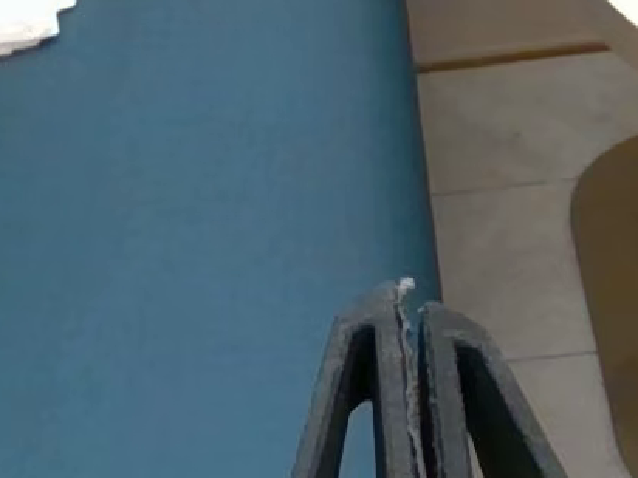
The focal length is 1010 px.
How far off is the point at [138, 33] from whoever took this picture? Use meters. Roughly is fine. Leave out the unit.
1.08
Is the point at [426, 62] more in the foreground than the point at [212, 110]?
Nope
What's the as-the-crow-flies distance from the point at [212, 110] to the point at [16, 113]? Use meters. Roughly is fine. Leave out the unit.
0.20
Camera distance of the point at [513, 180]? Use meters. Roughly is fine. Leave out the unit.
1.50
What depth does the camera see the point at [370, 6] at? Use meters. Roughly is fine. Leave out the unit.
1.06
